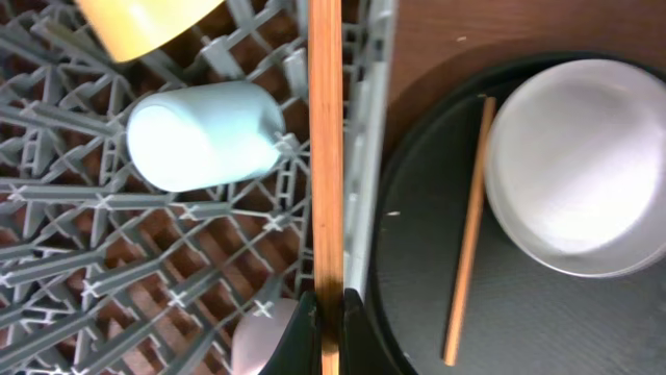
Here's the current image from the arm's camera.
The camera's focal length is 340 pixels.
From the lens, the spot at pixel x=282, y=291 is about 285 mm away.
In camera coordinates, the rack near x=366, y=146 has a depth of 209 mm.
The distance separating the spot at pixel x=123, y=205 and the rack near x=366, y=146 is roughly 213 mm.
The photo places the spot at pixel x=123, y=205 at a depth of 280 mm.
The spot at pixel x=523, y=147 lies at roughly 307 mm from the camera.
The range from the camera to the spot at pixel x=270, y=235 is 296 mm.
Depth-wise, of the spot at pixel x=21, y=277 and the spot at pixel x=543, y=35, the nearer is the spot at pixel x=21, y=277.
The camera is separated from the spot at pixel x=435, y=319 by 301 mm.
